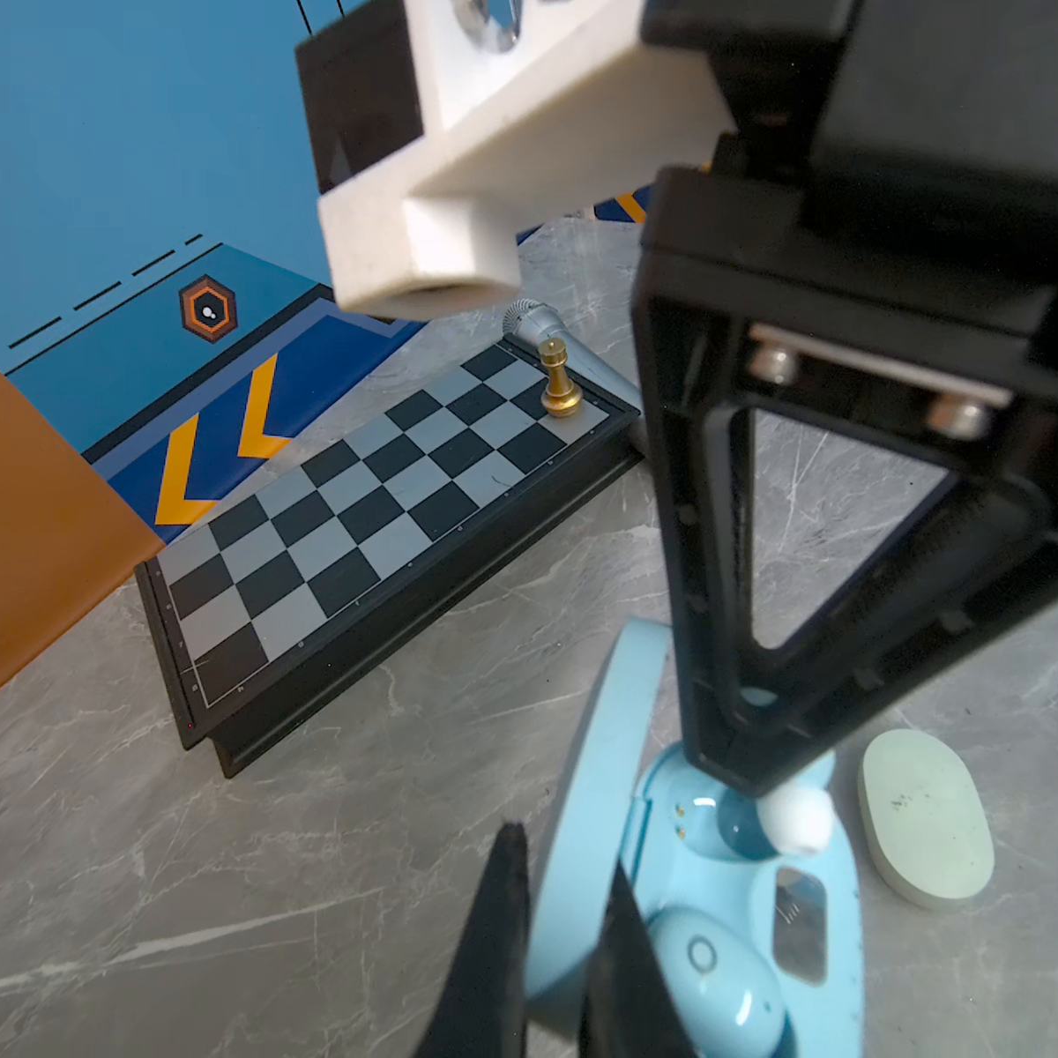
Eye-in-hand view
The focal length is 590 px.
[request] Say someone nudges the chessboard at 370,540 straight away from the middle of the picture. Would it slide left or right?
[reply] left
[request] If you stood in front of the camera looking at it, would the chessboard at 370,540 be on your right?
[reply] yes
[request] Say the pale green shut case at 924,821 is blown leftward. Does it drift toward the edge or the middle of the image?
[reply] the middle
